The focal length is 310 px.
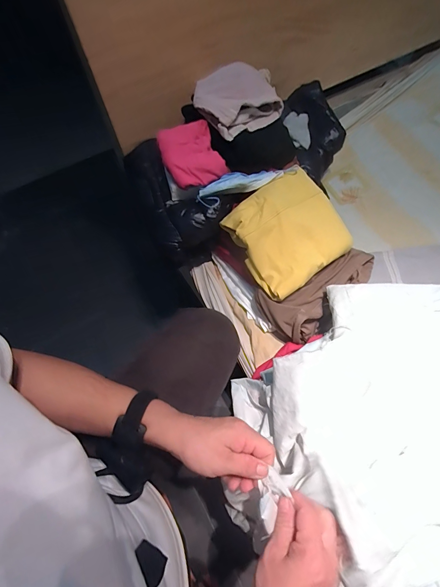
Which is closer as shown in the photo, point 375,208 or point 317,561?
point 317,561

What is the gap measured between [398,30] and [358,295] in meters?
0.856

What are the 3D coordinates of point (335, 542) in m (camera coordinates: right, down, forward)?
(0.117, 0.251, 0.316)

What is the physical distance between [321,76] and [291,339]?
0.698 meters

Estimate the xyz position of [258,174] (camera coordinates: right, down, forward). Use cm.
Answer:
(7.5, -23.0, 60.6)

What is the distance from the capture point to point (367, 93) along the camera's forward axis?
1031mm

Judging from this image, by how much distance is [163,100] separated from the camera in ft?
2.358

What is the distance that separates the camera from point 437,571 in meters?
0.388

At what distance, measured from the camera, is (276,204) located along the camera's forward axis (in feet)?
1.888

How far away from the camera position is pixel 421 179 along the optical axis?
85.0cm

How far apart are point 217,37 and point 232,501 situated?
0.863 meters

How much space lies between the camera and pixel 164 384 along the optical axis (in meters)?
0.480

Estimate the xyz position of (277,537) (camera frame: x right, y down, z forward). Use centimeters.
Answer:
(5.9, 25.0, 32.2)

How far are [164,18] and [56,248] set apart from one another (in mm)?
1165

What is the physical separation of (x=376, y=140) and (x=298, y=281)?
0.644m

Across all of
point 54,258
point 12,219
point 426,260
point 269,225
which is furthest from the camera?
point 54,258

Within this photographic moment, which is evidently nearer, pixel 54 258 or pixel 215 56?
pixel 215 56

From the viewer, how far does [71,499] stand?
23.3 centimetres

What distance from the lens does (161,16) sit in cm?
55.1

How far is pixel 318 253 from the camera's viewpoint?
0.576m

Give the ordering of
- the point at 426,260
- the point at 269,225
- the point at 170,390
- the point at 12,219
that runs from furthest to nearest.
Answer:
the point at 12,219, the point at 426,260, the point at 269,225, the point at 170,390

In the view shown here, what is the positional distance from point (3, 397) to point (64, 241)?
140.9 cm

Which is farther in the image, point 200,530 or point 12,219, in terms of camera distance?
point 12,219
